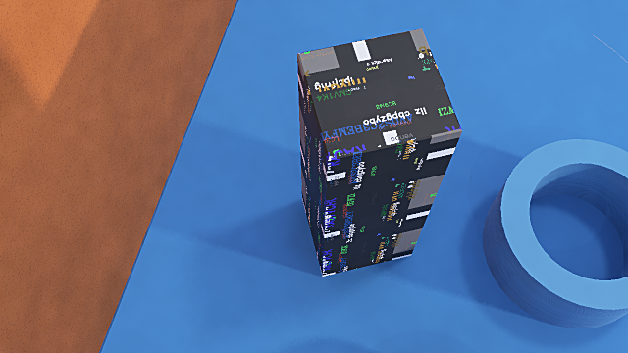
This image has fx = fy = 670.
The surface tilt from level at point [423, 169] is 90°.
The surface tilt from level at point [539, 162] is 0°.
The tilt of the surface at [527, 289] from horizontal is 90°.
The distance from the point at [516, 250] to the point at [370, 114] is 15 cm.
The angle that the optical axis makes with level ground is 64°.
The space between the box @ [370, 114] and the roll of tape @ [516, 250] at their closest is 5 cm.
